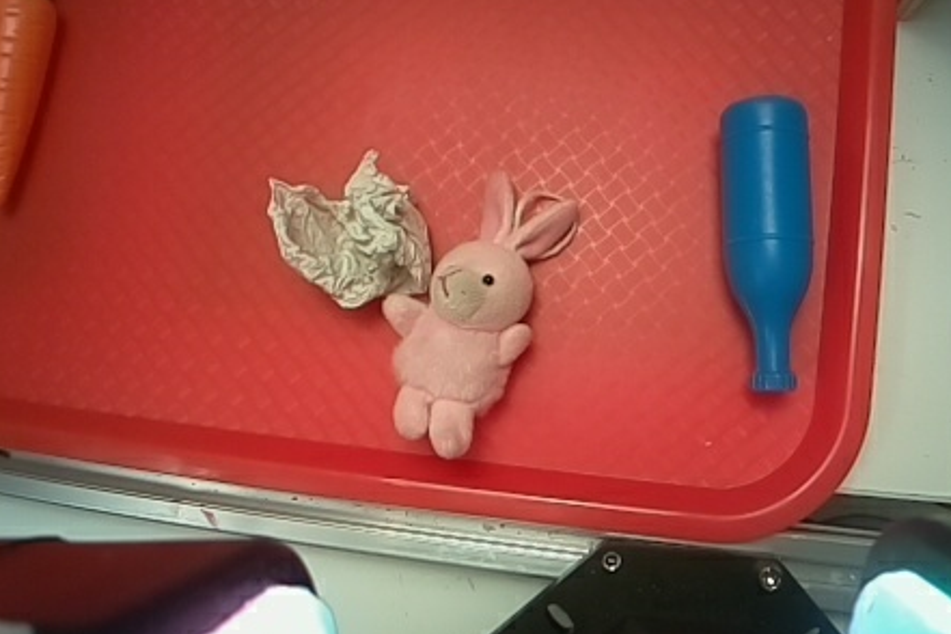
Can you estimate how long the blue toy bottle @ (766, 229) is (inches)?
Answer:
Roughly 4.3 inches.
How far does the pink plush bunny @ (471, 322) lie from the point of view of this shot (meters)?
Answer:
0.254 meters or so.
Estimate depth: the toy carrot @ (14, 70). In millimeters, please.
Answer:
285 millimeters, roughly.
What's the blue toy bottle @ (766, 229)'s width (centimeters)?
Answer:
My estimate is 3.2 centimeters.
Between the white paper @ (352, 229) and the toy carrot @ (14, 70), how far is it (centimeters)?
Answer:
Around 17.7 centimeters, point to point.
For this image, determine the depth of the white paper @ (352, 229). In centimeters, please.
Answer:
Close to 26.0 centimeters.
